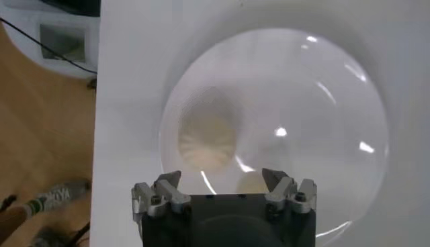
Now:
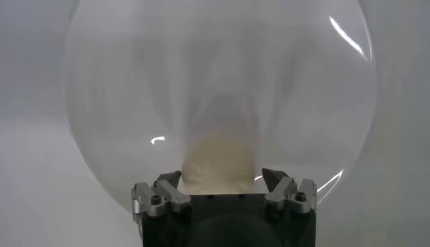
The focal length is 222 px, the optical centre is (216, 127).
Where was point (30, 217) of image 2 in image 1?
[130, 225]
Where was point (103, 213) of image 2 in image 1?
hidden
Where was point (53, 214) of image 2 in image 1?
hidden
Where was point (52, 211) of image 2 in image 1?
hidden
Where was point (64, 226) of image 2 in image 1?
hidden
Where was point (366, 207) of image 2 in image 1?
out of view
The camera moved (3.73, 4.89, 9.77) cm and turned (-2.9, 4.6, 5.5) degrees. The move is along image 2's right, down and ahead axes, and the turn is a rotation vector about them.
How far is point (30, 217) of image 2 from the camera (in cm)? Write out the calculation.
Match in image 1: (130, 225)
Lens distortion: small
With the camera's turn undone = (130, 225) rotated by (2.9, -4.6, -5.5) degrees = (121, 224)
Shift in x = 121 - 30 = 91 px
Pixels from centre = 121 - 216 = -95 px
Depth = (focal length × move right - pixels from centre × move ahead) / shift = (222 × 3.73 - (-95) × 9.77) / 91 = (828.06 - (-928.15)) / 91 = 1756.21 / 91 = 19.3 cm
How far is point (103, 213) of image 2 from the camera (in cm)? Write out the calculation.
Match in image 1: hidden, so can't triangulate
Depth ≈ 19.1 cm
